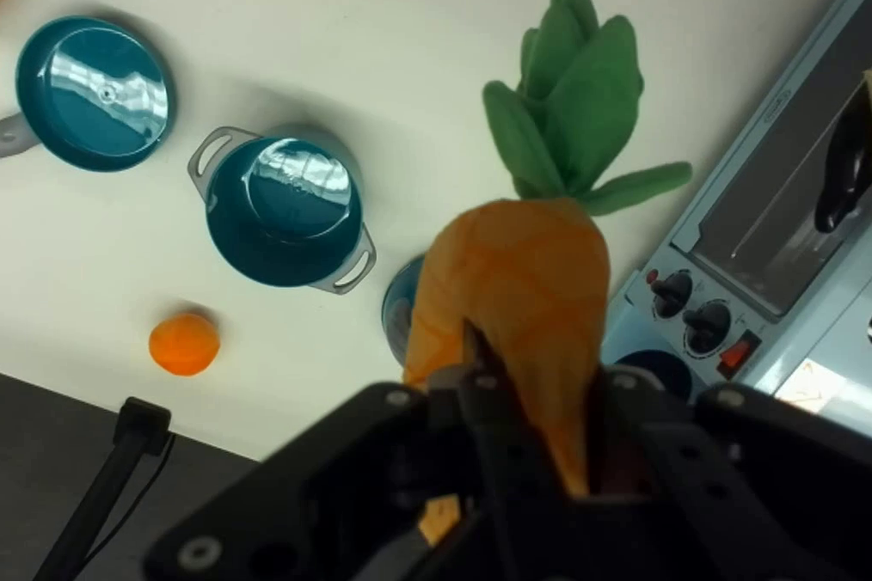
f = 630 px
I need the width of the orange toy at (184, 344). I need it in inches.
To grasp the orange toy at (184, 344), the gripper must open about 2.4 inches.
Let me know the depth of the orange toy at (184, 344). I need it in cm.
The orange toy at (184, 344) appears at a camera distance of 54.4 centimetres.
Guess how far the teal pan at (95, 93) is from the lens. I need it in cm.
The camera is separated from the teal pan at (95, 93) by 48.6 centimetres.
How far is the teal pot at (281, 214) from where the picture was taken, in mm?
In camera coordinates, the teal pot at (281, 214) has a depth of 529 millimetres.
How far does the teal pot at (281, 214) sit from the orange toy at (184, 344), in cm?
The straight-line distance between the orange toy at (184, 344) and the teal pot at (281, 214) is 14.1 centimetres.
